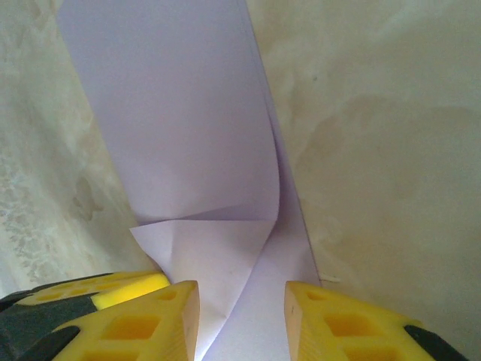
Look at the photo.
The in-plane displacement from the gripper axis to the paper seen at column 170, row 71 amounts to 2.5 cm to the left and 6.3 cm up.
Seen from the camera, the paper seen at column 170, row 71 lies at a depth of 10.5 cm.
